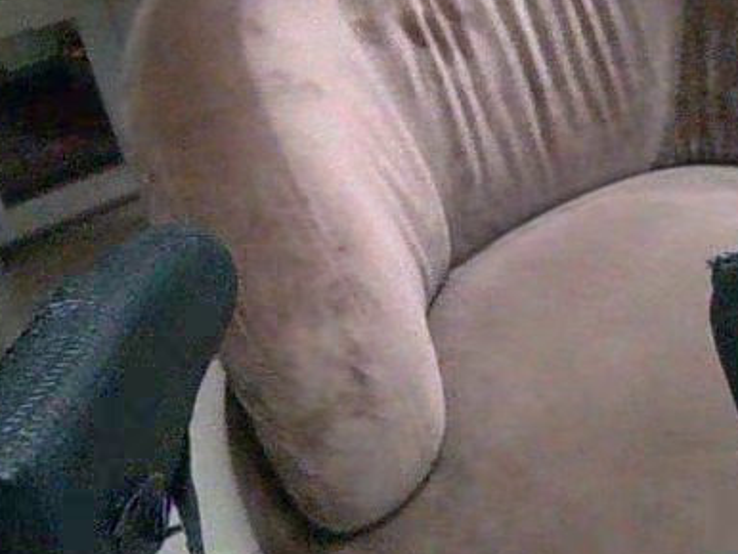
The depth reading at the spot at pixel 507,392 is 60 cm.
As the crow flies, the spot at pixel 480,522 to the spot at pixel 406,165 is 28 cm.
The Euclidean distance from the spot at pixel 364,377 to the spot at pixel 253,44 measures 24 cm.
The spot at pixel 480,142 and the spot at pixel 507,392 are 25 cm apart.
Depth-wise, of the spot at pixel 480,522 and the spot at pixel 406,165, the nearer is the spot at pixel 480,522.
